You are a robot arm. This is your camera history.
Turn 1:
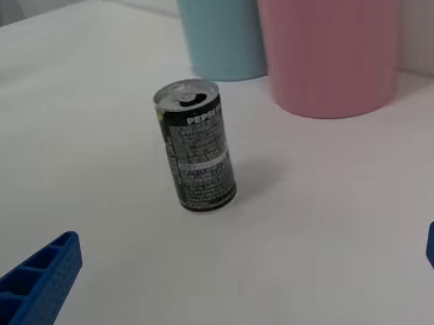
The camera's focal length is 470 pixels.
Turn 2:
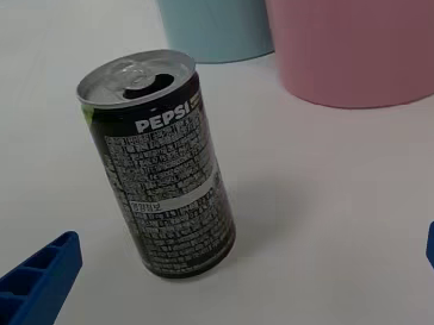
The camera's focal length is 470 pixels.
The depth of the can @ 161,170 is 0.20 meters.
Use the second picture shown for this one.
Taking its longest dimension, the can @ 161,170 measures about 0.11 meters.
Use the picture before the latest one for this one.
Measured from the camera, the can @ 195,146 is 0.37 meters away.
